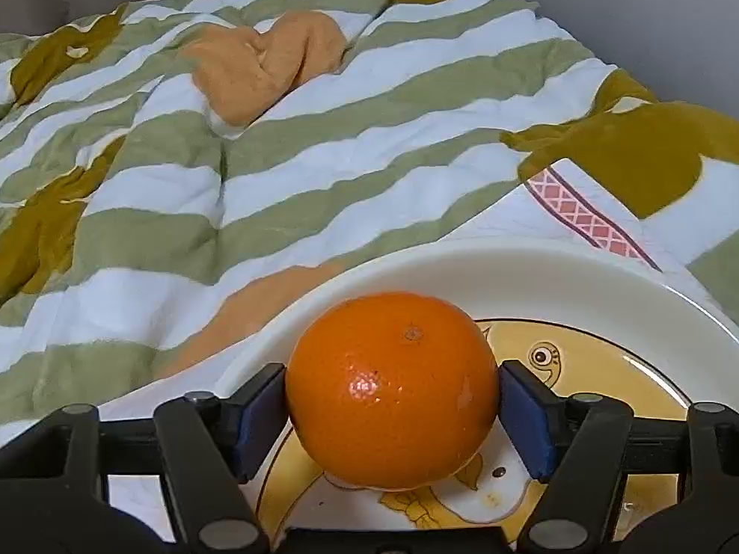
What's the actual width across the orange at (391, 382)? 5.4 cm
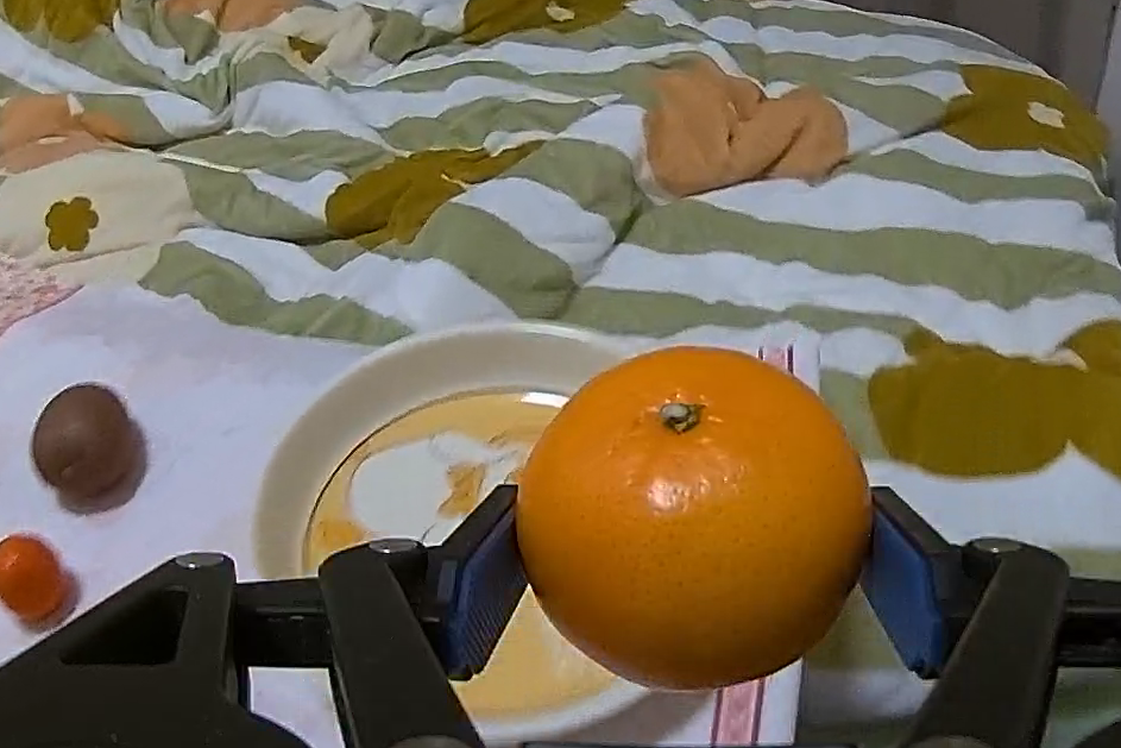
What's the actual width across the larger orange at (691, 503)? 5.0 cm
